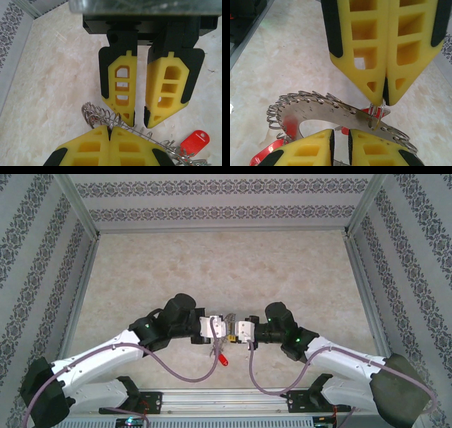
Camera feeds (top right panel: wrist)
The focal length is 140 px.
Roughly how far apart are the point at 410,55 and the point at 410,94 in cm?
38.5

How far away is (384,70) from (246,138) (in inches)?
8.25

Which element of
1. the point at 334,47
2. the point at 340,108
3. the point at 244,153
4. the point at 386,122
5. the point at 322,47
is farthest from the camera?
the point at 322,47

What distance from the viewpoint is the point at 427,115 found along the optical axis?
0.378 m

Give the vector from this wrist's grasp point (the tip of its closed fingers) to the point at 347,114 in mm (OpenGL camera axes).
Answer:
(4, 14, -5)

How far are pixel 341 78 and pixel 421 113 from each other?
9.57 inches

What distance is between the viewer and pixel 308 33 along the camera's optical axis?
38.5 cm

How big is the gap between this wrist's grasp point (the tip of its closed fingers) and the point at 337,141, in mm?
153

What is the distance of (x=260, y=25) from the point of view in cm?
32.6

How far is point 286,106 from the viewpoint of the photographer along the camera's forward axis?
0.362 feet

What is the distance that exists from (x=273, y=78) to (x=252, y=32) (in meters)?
0.137

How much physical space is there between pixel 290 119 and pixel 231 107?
0.462ft

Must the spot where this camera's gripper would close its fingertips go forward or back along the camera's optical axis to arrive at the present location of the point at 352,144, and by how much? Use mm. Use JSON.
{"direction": "back", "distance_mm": 21}

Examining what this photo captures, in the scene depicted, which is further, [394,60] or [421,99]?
[421,99]

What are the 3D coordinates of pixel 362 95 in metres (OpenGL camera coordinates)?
(0.050, -0.026, -0.323)

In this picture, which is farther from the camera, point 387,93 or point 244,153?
point 244,153

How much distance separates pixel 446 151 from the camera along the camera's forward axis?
32.3 cm

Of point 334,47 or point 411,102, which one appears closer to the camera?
point 334,47

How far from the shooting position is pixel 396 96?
0.227 ft

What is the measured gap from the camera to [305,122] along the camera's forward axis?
0.755ft

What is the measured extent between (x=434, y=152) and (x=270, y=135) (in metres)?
0.343

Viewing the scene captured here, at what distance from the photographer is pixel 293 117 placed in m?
0.118

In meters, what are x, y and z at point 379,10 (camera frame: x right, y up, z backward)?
(0.015, 0.029, -0.053)

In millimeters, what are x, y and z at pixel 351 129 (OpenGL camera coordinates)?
(7, -28, -86)

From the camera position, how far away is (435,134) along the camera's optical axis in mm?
343

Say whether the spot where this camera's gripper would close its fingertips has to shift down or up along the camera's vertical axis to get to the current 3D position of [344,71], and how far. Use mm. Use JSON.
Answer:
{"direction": "up", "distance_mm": 41}

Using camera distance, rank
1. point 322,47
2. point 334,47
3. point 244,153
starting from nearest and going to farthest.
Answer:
point 334,47 → point 244,153 → point 322,47
